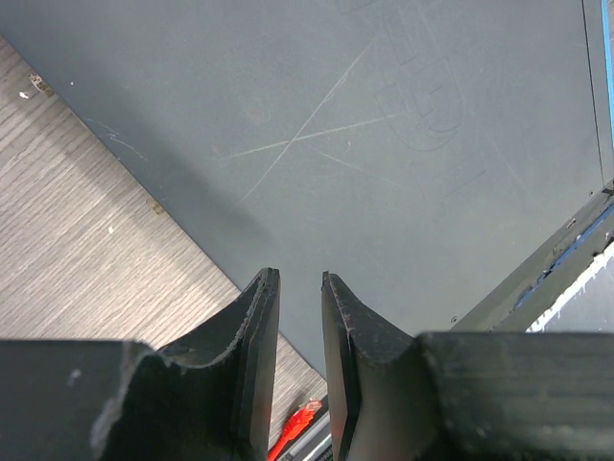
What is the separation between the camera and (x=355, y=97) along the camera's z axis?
0.189 m

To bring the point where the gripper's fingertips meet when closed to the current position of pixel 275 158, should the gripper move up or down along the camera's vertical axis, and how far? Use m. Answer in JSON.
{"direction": "up", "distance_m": 0.054}

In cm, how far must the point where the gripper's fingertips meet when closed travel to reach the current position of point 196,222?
6.1

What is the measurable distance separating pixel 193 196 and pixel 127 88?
5.1 cm

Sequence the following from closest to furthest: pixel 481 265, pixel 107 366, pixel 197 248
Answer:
pixel 107 366 < pixel 197 248 < pixel 481 265

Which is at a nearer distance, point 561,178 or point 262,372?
point 262,372

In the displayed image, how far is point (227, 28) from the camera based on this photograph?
15.6cm

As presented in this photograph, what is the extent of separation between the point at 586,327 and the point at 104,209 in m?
0.536

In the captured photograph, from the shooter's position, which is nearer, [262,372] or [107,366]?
[107,366]

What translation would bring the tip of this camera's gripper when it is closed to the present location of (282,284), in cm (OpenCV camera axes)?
(-1.1, 1.1, 6.0)

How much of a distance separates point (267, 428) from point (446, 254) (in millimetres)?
182

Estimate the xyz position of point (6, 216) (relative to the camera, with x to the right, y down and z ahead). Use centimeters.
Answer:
(-14.6, -0.8, 18.1)

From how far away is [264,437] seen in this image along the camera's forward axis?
104 millimetres

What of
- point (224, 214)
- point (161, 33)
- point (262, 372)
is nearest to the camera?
point (262, 372)

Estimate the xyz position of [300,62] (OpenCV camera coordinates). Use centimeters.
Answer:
(-0.3, -7.8, 17.2)

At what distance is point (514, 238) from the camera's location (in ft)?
0.915

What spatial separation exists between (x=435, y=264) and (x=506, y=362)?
0.231 metres

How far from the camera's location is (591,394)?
0.103 ft

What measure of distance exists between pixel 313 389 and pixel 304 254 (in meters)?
0.152

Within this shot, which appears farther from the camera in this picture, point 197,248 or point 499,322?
point 499,322

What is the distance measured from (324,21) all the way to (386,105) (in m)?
0.052

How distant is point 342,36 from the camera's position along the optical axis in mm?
176

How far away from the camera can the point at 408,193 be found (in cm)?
22.3

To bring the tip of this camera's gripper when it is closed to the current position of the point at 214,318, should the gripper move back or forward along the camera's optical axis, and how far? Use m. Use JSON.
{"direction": "back", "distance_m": 0.054}

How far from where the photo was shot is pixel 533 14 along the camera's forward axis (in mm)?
216

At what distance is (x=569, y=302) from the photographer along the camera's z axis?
0.421m

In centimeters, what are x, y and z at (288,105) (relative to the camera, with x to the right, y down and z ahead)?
(-0.9, -6.0, 17.7)
